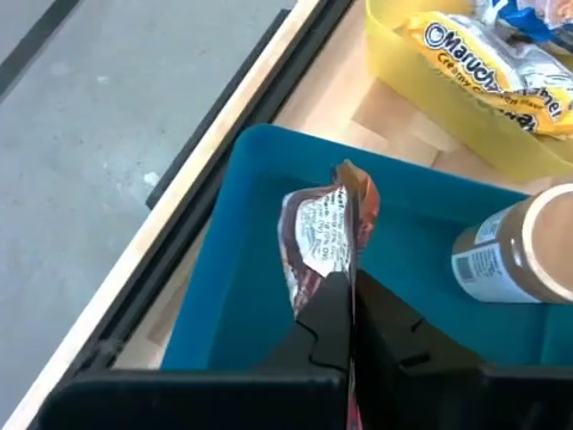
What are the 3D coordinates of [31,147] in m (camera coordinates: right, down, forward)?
(-0.816, -0.217, 1.283)

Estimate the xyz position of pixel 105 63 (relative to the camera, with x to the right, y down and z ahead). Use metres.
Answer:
(-0.603, -0.506, 1.327)

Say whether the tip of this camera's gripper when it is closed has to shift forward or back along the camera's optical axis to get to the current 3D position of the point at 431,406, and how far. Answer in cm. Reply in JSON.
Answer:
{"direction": "back", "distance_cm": 6.1}

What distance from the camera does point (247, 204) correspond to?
30.0 cm

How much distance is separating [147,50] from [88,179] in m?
0.47

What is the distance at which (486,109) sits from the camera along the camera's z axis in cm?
24.0

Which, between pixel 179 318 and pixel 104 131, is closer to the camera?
pixel 179 318

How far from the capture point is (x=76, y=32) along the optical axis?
1.36m

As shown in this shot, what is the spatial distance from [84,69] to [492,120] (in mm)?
1418

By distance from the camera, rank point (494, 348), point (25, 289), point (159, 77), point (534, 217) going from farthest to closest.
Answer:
point (159, 77) > point (25, 289) > point (494, 348) > point (534, 217)

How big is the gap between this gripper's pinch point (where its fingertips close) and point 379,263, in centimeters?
19.0

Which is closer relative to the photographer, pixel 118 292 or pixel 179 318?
pixel 179 318

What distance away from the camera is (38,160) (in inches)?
50.03

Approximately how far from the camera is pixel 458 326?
27.5 cm

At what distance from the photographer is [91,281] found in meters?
1.17

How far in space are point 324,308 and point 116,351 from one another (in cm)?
25.8

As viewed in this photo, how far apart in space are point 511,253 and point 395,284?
10.7 centimetres

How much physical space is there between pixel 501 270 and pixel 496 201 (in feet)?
0.20

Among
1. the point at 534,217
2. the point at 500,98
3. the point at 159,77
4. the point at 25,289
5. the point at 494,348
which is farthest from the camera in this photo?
the point at 159,77

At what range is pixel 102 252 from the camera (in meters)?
1.19

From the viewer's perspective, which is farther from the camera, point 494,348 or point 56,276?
point 56,276

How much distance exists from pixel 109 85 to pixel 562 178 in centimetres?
135.5

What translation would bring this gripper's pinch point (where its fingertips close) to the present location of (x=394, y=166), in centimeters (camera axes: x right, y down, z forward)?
(5.3, -5.1, 13.7)

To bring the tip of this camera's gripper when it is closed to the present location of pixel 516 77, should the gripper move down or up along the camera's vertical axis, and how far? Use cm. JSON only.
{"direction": "up", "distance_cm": 10.1}

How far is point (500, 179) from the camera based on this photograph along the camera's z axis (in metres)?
0.30

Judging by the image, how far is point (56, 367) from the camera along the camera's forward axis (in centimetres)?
28.2

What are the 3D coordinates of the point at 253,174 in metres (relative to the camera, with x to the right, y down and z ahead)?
(-0.024, -0.030, 0.295)
